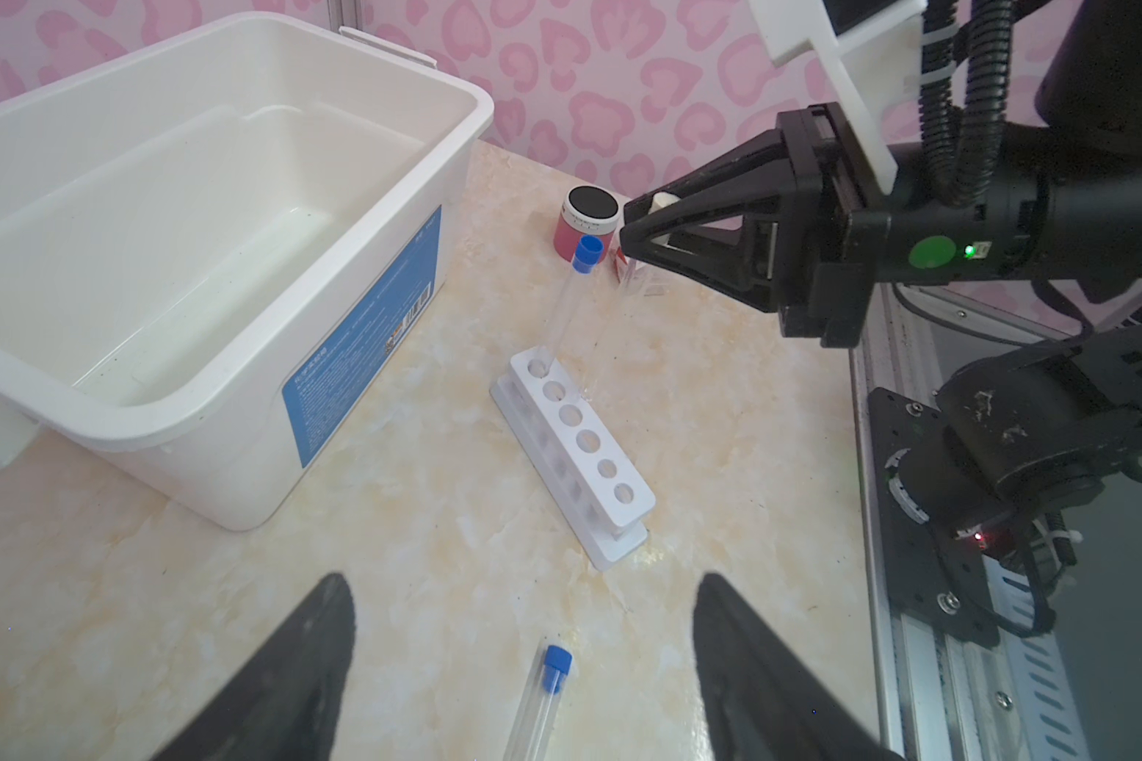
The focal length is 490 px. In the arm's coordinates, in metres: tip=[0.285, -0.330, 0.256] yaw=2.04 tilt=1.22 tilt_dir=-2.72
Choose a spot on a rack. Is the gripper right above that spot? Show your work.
Rack: pixel (582, 453)
Where the gripper would land: (452, 743)
Gap right in the picture ≈ 0.075 m
Gap up in the picture ≈ 0.142 m
Picture right, in the arm's axes = (cos(yaw), sin(yaw)) = (cos(2.04), sin(2.04)) = (-0.452, 0.892)
Picture up, in the arm's axes = (-sin(yaw), cos(yaw)) = (-0.892, -0.452)
Move = gap right × picture right + gap up × picture up = 0.075 × (-0.452, 0.892) + 0.142 × (-0.892, -0.452) = (-0.161, 0.003) m
Goal = tip + move = (0.285, -0.330) + (-0.161, 0.003) = (0.124, -0.327) m
Distance to move = √((-0.161)² + 0.003²) = 0.161 m
Lined up (within 0.02 m)? 0.161 ≥ 0.02, so no
